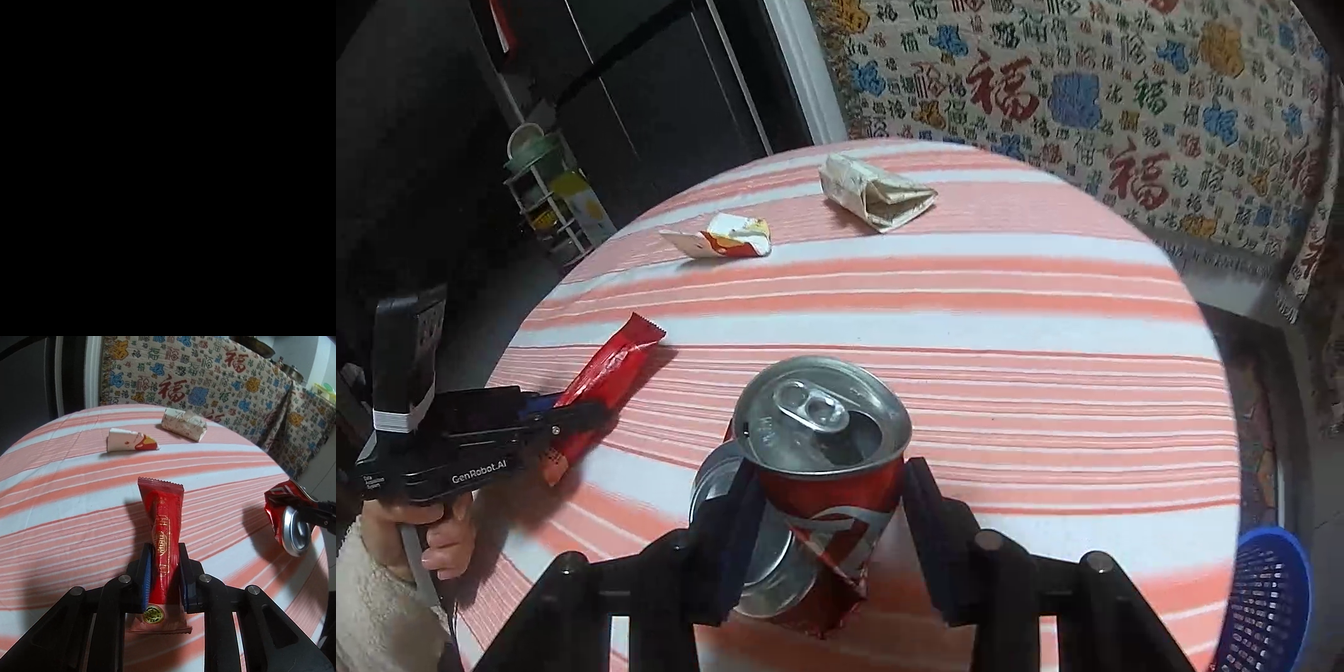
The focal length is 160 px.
Query: Next: the round striped table located at (x=35, y=517) or the long red snack wrapper located at (x=163, y=522), which is closer to the camera?
Result: The long red snack wrapper, by the look of it.
Query: In this picture, how far from the camera is the crumpled paper packet located at (x=184, y=424)?
Result: Around 26.3 centimetres.
Query: distance from camera to the spot at pixel (x=284, y=420)?
Result: Its depth is about 65.0 centimetres.
Query: So how far away from us is the spot at pixel (x=105, y=444) in this picture?
Result: Looks like 22.9 centimetres.
Query: What's the range from the camera to the spot at pixel (x=95, y=493)?
Result: Roughly 16.8 centimetres.
